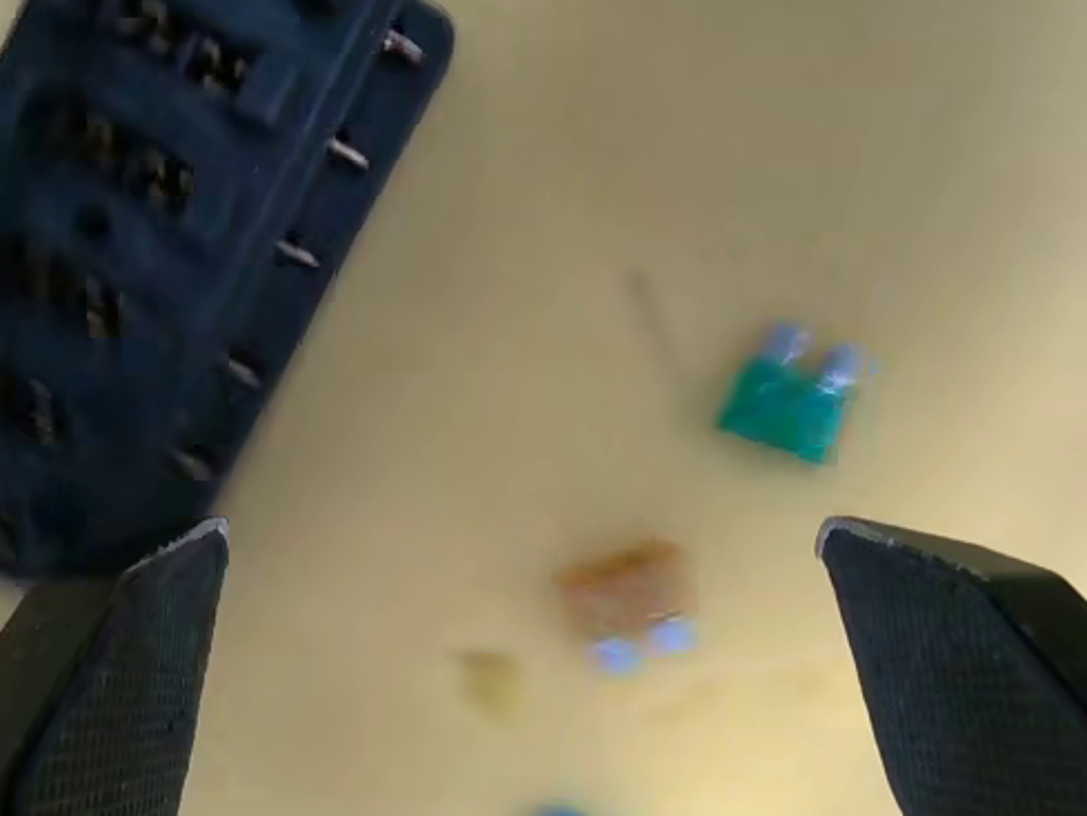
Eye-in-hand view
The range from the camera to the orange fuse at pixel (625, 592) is 5.1 inches.
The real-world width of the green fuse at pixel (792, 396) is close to 0.7 inches.
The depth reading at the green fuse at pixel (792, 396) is 5.0 inches.
